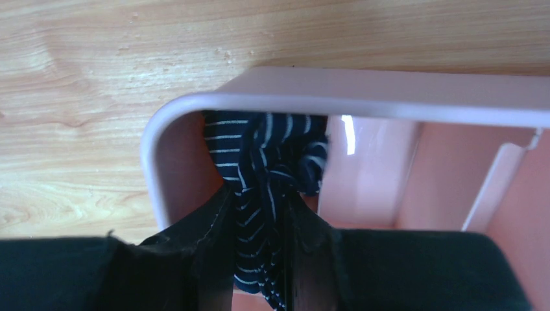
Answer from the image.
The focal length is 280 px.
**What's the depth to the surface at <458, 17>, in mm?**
134 millimetres

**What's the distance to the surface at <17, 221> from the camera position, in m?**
0.263 metres

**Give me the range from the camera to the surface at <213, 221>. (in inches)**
3.6 inches

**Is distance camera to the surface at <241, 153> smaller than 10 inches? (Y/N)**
Y

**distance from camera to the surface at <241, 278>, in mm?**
125 millimetres

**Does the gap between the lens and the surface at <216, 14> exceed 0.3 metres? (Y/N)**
N

